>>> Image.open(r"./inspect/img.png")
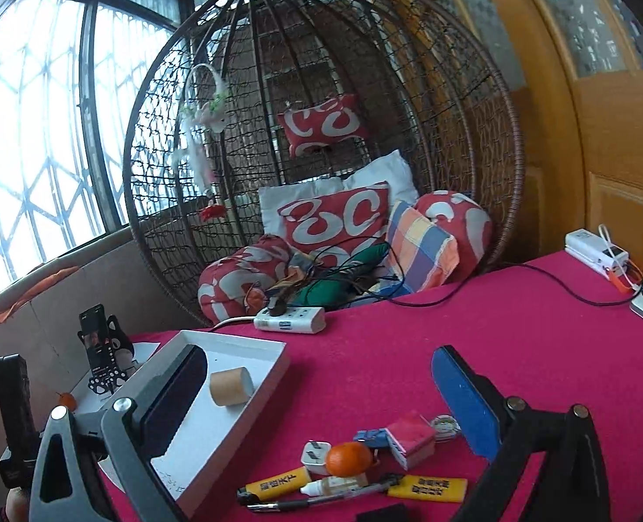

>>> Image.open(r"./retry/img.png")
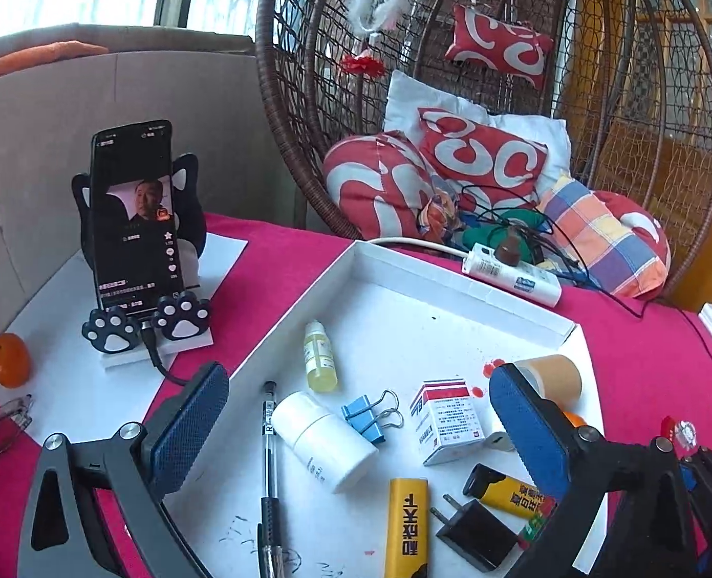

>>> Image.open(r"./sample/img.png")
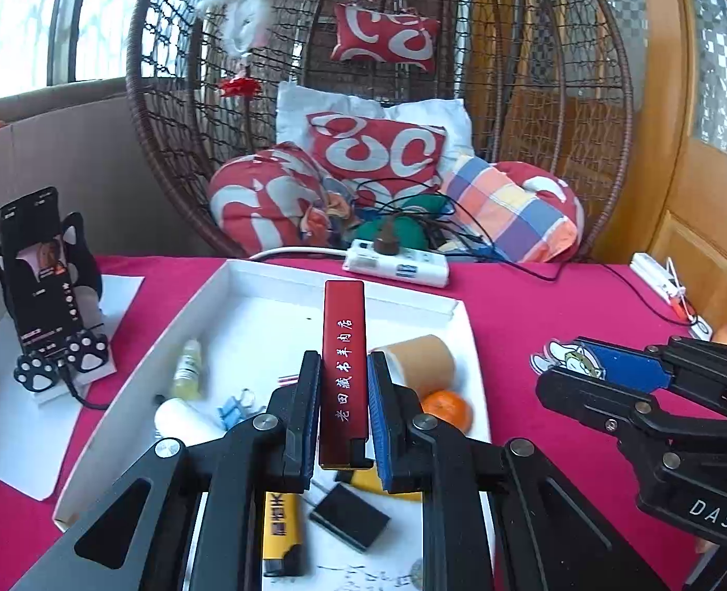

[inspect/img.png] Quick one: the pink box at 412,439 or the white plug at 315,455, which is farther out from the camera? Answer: white plug
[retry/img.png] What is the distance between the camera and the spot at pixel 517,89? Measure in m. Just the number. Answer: 0.756
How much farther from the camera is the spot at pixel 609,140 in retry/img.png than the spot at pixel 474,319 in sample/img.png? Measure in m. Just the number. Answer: 0.255
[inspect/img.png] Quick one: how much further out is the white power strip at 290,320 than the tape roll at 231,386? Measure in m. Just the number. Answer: 0.155
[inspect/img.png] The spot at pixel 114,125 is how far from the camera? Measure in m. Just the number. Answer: 0.734
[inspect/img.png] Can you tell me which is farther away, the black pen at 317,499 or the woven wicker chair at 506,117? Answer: woven wicker chair
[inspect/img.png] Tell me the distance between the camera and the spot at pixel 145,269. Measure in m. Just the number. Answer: 0.737
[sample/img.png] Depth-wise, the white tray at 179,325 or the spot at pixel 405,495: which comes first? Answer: spot at pixel 405,495
